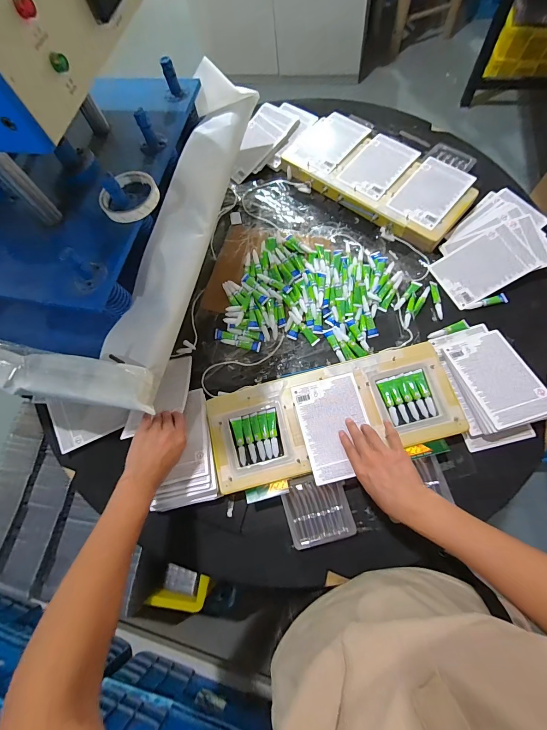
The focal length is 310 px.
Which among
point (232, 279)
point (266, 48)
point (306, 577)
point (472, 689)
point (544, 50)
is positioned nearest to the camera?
point (472, 689)

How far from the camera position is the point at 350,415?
540 millimetres

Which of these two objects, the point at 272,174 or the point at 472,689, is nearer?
the point at 472,689

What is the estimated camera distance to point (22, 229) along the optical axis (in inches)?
19.75

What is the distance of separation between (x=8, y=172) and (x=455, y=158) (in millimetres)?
875

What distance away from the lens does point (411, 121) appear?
2.634 feet

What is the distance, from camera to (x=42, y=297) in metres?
0.45

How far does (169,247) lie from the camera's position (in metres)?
0.53

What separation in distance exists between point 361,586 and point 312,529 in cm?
10.9

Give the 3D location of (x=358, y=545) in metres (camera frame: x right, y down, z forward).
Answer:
(0.137, 0.293, 0.508)

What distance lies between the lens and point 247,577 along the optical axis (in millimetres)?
538

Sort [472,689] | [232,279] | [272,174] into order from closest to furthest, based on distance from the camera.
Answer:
[472,689]
[232,279]
[272,174]

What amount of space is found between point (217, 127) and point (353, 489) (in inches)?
28.09

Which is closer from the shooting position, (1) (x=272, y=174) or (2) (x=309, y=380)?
(2) (x=309, y=380)

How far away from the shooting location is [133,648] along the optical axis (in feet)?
2.12

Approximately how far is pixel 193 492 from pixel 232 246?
1.733 feet

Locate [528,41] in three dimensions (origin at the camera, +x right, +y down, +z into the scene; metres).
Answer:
(1.370, -1.737, 1.688)

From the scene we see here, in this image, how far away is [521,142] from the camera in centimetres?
181.2

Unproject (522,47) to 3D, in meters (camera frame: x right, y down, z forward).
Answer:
(1.382, -1.763, 1.743)

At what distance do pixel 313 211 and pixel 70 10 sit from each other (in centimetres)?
54.4

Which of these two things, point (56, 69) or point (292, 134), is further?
point (292, 134)

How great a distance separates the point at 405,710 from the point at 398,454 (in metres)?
0.27

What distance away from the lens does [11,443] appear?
75.9cm
